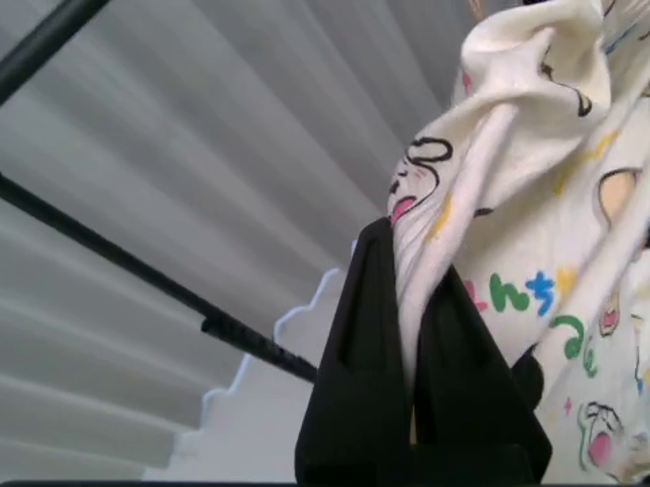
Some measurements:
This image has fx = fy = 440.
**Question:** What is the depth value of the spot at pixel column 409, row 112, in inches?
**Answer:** Roughly 54.9 inches from the viewpoint.

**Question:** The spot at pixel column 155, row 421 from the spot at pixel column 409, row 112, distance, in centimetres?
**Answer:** Around 130.7 centimetres.

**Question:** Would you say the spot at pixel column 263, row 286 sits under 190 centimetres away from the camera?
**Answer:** yes

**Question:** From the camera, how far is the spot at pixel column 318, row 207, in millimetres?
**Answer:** That's 1452 millimetres.

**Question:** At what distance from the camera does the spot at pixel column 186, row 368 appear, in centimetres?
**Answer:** That's 150.1 centimetres.

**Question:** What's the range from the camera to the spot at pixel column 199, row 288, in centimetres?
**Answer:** The camera is 138.1 centimetres from the spot at pixel column 199, row 288.

